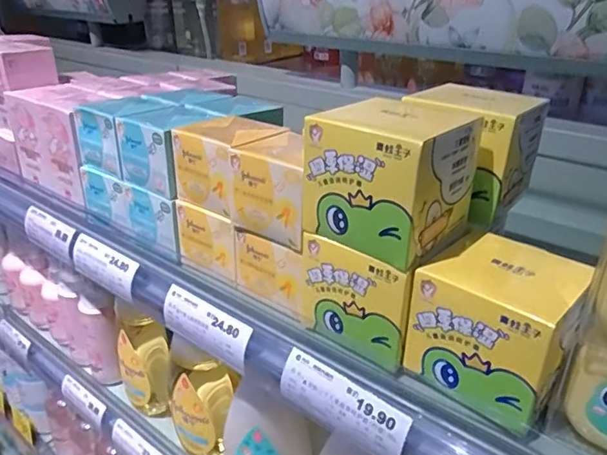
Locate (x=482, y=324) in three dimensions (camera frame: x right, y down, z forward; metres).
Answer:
(0.090, 0.049, 0.255)

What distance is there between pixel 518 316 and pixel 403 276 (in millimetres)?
61

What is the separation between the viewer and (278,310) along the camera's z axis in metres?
0.353

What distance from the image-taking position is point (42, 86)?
0.539 metres

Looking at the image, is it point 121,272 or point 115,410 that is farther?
point 115,410

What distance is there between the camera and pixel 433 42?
0.627 meters

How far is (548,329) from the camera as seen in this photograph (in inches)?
9.21

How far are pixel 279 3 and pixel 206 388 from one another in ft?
1.825

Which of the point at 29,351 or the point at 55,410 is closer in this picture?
the point at 29,351

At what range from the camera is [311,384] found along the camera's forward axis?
0.321 m

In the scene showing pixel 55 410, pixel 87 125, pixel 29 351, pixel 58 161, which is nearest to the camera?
pixel 87 125

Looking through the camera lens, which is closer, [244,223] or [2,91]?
[244,223]

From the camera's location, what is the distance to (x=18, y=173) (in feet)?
1.812

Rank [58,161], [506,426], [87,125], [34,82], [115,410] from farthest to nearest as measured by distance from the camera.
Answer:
[115,410] → [34,82] → [58,161] → [87,125] → [506,426]

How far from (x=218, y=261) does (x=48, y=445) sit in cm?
73.3

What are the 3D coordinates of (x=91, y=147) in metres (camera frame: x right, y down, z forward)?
(-0.184, -0.070, 0.441)

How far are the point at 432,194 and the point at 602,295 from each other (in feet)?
0.294

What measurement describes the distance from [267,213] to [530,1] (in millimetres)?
403

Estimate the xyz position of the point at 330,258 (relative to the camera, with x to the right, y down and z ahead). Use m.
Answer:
(0.016, 0.018, 0.305)

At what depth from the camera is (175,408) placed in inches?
20.22

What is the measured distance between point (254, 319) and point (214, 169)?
0.365ft

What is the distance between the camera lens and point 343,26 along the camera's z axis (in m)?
0.693

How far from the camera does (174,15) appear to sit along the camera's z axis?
1.070m
